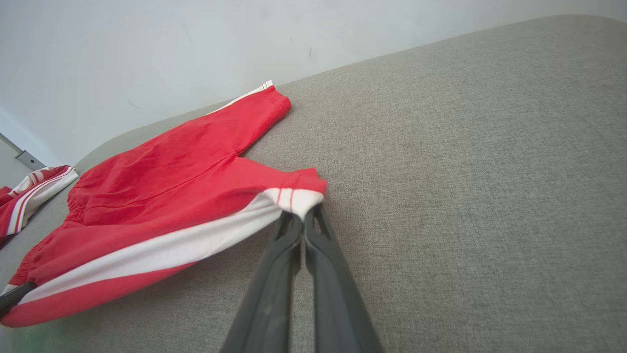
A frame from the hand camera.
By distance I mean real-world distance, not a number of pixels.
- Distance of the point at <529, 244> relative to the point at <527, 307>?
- 1.4 inches
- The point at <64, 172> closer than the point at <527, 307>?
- no
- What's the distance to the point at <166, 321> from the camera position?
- 7.3 inches
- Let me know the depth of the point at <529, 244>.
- 5.3 inches
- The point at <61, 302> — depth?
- 6.7 inches
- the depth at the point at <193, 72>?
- 24.7 inches
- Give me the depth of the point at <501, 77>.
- 9.4 inches
